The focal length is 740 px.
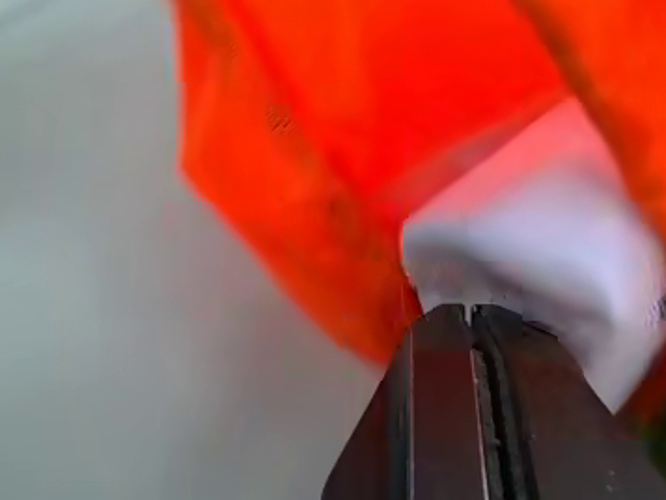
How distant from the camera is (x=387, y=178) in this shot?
10.8 cm

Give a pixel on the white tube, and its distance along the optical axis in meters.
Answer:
(545,265), 0.079 meters

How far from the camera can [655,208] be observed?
0.269 ft

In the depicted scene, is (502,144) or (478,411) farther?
(502,144)

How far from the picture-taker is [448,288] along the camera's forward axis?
0.300ft

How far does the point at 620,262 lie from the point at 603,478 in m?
0.028

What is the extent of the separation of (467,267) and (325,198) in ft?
0.091

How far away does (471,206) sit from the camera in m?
0.088

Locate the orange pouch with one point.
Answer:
(553, 51)

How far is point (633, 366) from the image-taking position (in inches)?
3.23

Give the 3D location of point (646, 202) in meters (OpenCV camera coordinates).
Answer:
(0.036, -0.006, 0.082)

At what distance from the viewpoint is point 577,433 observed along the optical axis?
64 millimetres

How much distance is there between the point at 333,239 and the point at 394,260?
10 millimetres

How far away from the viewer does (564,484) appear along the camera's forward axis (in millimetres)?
58

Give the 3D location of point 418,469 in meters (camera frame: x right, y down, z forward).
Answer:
(0.007, 0.018, 0.060)

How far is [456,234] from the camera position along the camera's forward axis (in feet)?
0.283

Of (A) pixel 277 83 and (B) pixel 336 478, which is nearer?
(B) pixel 336 478

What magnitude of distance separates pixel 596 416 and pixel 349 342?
0.051 metres
